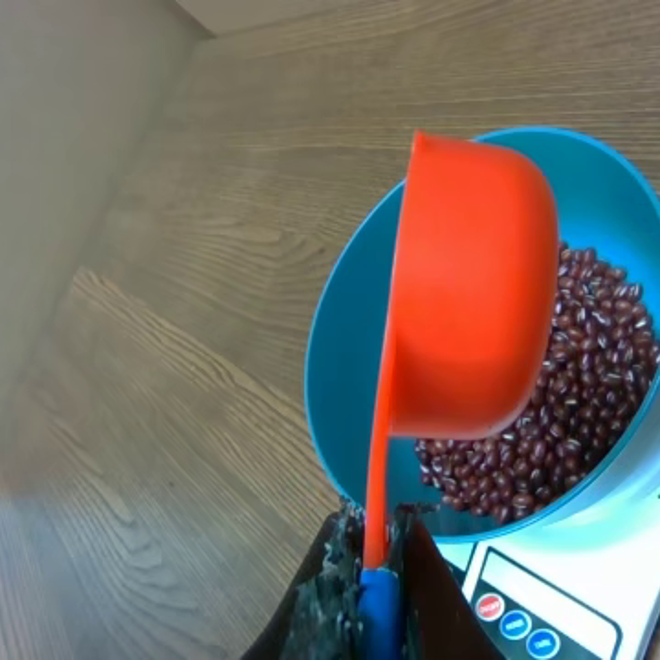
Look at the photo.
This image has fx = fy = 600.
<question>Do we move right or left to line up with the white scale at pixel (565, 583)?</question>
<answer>Right.</answer>
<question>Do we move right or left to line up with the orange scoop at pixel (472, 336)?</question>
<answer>Right.</answer>
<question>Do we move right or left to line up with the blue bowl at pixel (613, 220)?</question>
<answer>Right.</answer>
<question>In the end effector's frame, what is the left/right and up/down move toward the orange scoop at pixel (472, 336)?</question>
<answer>It's 1.2 centimetres right and 3.2 centimetres up in the gripper's frame.</answer>
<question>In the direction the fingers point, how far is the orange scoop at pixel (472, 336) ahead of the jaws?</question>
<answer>1.0 centimetres forward.</answer>
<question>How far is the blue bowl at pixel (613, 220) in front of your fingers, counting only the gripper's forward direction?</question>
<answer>17.5 centimetres along the approach axis.</answer>
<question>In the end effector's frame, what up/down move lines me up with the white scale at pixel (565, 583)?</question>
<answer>The gripper's vertical error to the white scale at pixel (565, 583), expressed in its own frame, is 13.0 centimetres down.</answer>
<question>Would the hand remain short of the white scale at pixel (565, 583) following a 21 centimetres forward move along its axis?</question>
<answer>Nope.</answer>
